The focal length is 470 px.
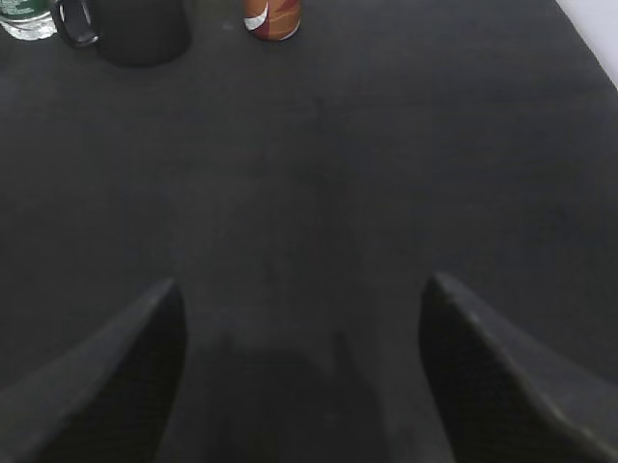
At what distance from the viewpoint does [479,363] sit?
0.082m

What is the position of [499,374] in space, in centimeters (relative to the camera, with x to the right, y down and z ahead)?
(3.0, 2.5, 7.6)

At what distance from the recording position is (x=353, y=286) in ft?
0.985

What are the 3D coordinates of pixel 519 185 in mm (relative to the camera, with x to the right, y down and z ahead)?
(152, -21, 350)

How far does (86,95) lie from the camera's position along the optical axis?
1.362 ft

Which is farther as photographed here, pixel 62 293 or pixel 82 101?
pixel 82 101

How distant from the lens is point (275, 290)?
298mm

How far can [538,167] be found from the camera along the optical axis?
360 mm

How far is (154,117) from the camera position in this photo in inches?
15.63

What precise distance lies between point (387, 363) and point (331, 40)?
320 mm

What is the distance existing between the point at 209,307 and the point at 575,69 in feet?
1.247

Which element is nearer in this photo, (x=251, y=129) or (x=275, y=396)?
(x=275, y=396)

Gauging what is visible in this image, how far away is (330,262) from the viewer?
31.1 centimetres

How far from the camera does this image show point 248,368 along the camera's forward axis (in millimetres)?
269

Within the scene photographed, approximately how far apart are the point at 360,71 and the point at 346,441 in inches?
12.25

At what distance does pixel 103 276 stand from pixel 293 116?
0.634ft

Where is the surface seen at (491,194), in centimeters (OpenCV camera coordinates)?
(13.0, -1.4, 34.5)

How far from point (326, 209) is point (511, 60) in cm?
24.4

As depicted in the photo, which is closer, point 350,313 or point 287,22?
point 350,313

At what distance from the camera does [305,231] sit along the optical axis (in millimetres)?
325

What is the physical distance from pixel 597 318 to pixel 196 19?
43.9cm
